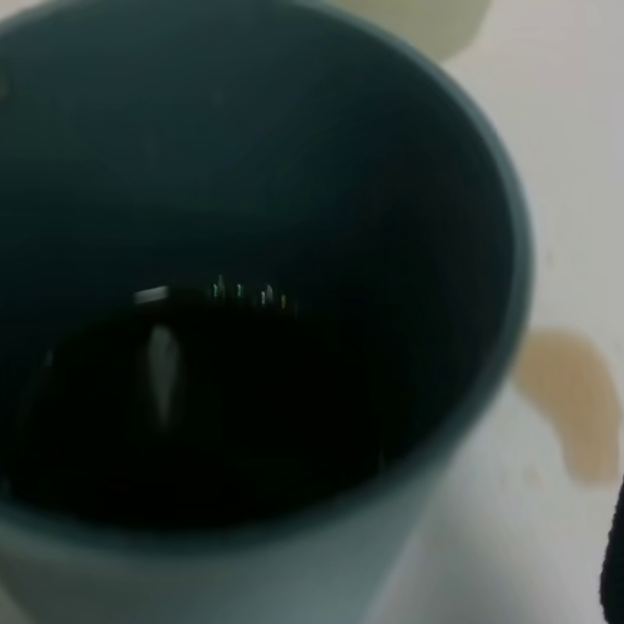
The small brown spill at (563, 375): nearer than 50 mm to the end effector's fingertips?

No

